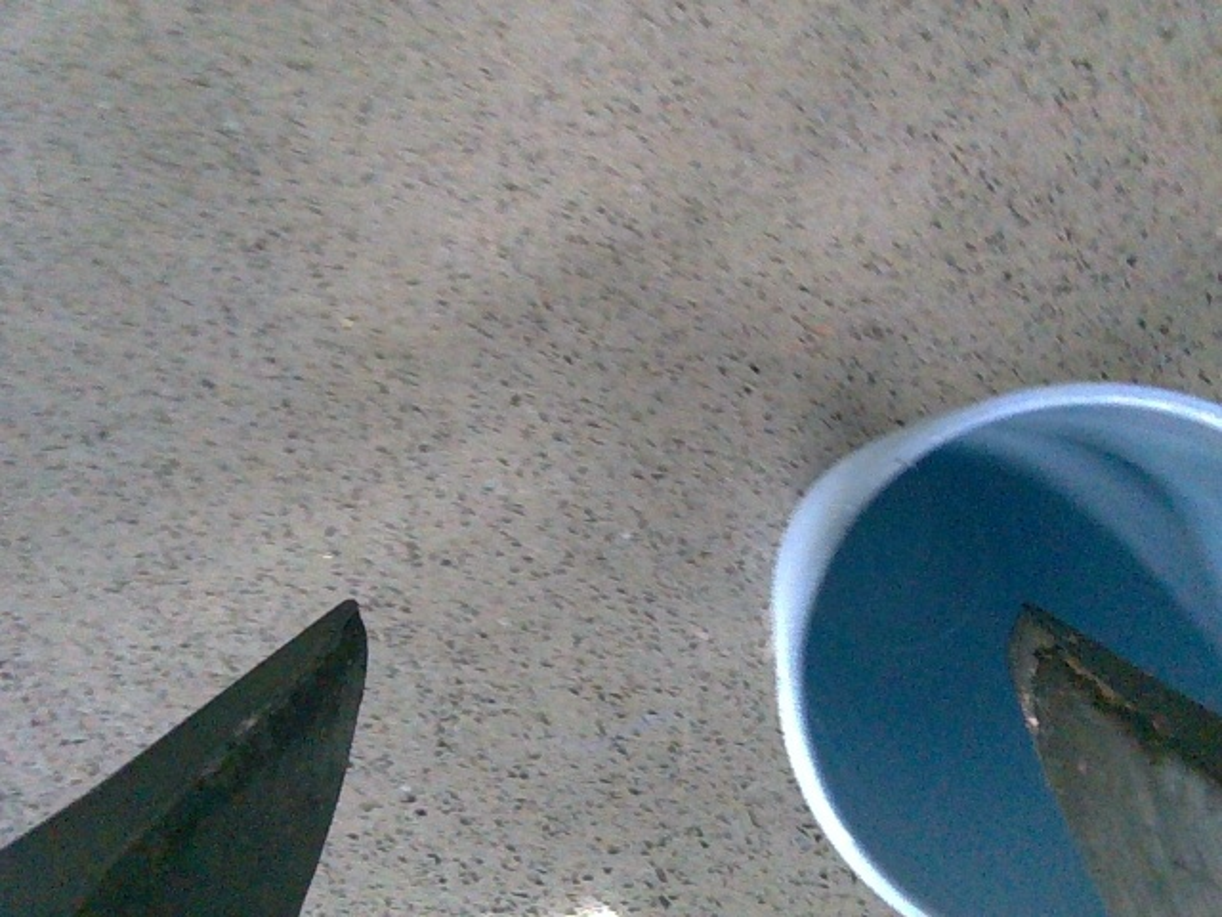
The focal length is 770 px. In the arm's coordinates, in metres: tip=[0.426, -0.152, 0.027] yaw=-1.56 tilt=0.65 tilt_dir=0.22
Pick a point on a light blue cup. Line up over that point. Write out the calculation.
Light blue cup: pixel (1066, 497)
Going straight down, the gripper lands at: (699, 590)
Gap right in the picture: about 0.074 m
Gap up in the picture: about 0.022 m
Picture right, in the arm's axes = (cos(yaw), sin(yaw)) = (cos(-1.56), sin(-1.56)) = (0.011, -1.000)
Picture up, in the arm's axes = (-sin(yaw), cos(yaw)) = (1.000, 0.011)
Move = gap right * picture right + gap up * picture up = 0.074 * (0.011, -1.000) + 0.022 * (1.000, 0.011) = (0.023, -0.074) m
Goal = tip + move = (0.426, -0.152) + (0.023, -0.074) = (0.449, -0.226) m
Length of the move = sqrt(0.023^2 + (-0.074)^2) = 0.077 m
Lined up to begin with (within 0.02 m)? 0.077 >= 0.02, so no
